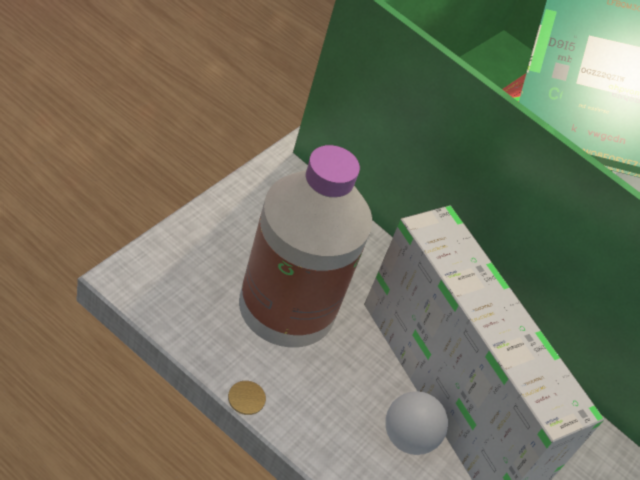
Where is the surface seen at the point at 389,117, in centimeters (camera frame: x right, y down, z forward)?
(4.9, -8.6, 68.6)

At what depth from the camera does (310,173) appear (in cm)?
57.1

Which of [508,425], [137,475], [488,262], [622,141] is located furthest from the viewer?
[137,475]

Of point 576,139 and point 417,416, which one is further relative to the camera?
point 576,139

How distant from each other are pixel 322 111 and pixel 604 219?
0.234 metres

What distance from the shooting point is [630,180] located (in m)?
0.807

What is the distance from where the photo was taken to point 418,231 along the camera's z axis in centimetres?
62.1

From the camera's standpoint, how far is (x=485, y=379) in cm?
58.5

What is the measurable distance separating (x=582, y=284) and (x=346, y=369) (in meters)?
0.166

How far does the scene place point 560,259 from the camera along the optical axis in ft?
2.098

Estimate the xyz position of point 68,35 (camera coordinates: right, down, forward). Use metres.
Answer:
(-0.543, -0.442, 2.100)

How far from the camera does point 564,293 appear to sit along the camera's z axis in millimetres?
651

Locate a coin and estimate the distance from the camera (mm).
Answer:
[246,397], 626 mm

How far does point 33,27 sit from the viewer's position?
2.092 metres

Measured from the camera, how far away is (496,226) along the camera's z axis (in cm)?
66.5

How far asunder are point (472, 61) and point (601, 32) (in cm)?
21.4

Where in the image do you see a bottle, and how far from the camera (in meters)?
(305, 250), 0.584 meters

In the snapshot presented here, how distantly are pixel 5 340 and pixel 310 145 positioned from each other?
1008 millimetres

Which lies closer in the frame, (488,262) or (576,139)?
(488,262)
